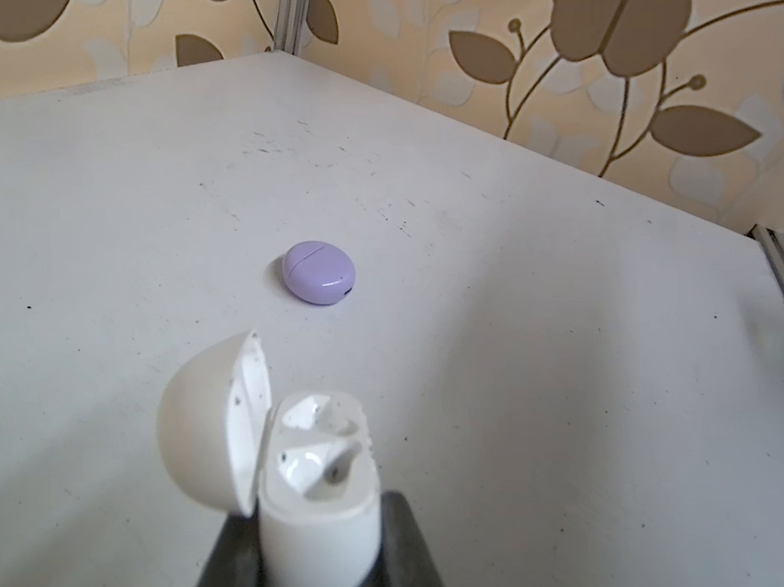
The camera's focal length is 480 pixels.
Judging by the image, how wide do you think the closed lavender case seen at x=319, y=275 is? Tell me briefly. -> The physical width of the closed lavender case seen at x=319, y=275 comes out to 4.8 cm.
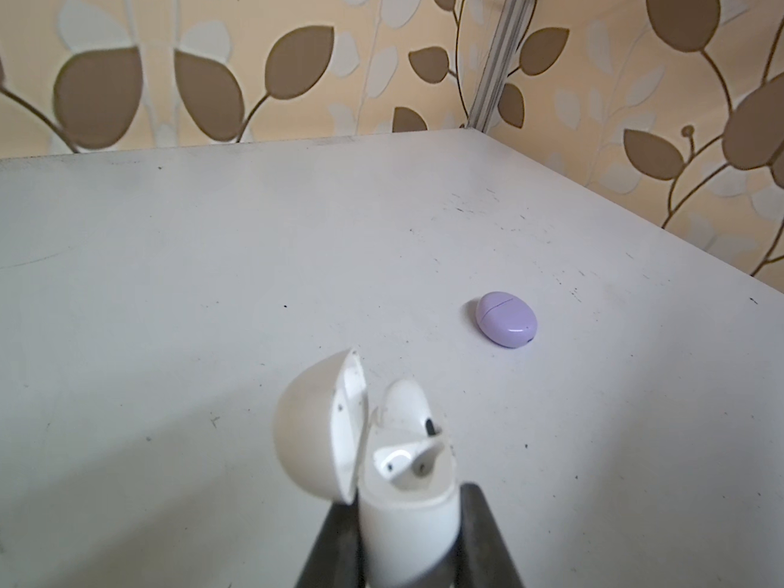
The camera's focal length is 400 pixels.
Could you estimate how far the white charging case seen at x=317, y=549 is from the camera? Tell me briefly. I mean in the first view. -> The depth of the white charging case seen at x=317, y=549 is 7.1 cm.
